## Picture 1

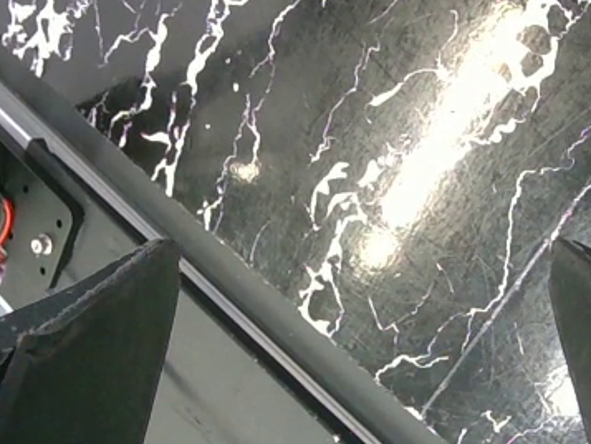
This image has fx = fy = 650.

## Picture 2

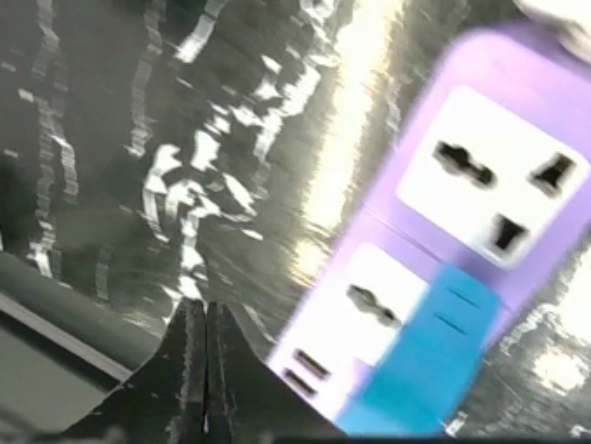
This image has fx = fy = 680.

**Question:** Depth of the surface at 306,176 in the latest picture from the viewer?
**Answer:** Estimated at 23.8 centimetres.

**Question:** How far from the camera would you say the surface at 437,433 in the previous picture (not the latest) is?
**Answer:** About 31.6 centimetres from the camera.

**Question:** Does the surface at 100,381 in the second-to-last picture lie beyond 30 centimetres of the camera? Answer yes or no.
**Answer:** No

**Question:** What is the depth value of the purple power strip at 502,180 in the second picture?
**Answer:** It's roughly 17.1 centimetres from the lens.

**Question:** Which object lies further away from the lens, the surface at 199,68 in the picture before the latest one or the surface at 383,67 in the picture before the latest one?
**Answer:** That's the surface at 199,68 in the picture before the latest one.

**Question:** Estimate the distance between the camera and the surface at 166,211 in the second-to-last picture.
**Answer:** About 40.6 centimetres from the camera.

